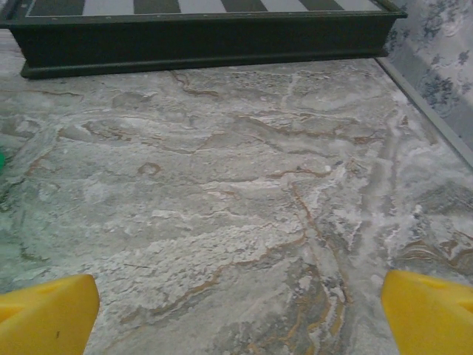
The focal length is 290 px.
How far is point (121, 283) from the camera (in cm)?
14.7
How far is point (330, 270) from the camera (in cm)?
15.9
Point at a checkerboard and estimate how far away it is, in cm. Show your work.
Location: (200, 44)
Edge pixels: (15, 39), (386, 39)
Span in the image = 386 - 15 = 371 px
Physical span: about 33.8 cm
Depth = focal length * physical span / span in the image = 290 * 33.8 / 371 = 26.4 cm
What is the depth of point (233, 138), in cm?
21.7
